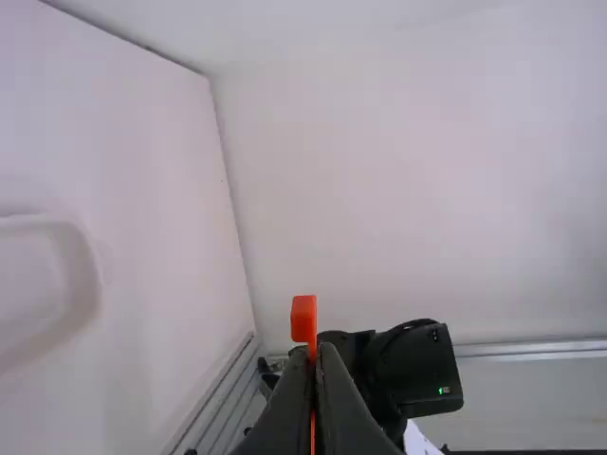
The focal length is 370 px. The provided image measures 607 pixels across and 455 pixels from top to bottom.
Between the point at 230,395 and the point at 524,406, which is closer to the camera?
the point at 230,395

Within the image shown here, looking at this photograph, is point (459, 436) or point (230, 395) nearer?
point (230, 395)

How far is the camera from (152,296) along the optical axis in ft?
2.010

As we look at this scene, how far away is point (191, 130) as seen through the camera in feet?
2.677

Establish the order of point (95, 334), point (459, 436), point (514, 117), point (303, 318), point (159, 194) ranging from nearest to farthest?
point (303, 318) → point (95, 334) → point (159, 194) → point (514, 117) → point (459, 436)

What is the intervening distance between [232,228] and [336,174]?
304 mm

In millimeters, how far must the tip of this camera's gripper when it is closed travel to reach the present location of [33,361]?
393

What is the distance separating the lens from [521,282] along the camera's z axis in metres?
0.900

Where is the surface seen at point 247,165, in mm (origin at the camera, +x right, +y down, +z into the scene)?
(-170, -173, 976)

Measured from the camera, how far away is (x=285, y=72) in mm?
910

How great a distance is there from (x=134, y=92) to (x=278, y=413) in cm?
69.5

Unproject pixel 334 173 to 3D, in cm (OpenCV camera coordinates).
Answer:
(5.7, -14.4, 93.7)

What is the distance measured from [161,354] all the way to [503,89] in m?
0.885

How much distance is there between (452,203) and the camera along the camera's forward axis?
89.6 centimetres

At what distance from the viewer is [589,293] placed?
87.4 cm

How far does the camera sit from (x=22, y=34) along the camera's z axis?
436 millimetres

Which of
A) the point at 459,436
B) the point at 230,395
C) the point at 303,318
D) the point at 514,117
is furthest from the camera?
the point at 459,436

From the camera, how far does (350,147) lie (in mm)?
917

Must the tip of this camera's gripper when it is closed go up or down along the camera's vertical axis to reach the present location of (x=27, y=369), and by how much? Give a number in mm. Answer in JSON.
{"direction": "down", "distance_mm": 99}

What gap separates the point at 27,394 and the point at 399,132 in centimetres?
82.5

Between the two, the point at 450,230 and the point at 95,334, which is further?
the point at 450,230

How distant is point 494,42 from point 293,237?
2.140 ft

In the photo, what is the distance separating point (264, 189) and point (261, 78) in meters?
0.278

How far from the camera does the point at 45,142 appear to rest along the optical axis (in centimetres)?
44.7

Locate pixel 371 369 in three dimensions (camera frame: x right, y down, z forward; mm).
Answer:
(46, 106, 284)

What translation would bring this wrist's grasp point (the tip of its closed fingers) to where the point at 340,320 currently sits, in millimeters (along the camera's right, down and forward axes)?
(79, 210, 914)

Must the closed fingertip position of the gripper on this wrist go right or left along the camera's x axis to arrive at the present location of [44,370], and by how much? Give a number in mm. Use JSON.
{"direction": "left", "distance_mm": 300}
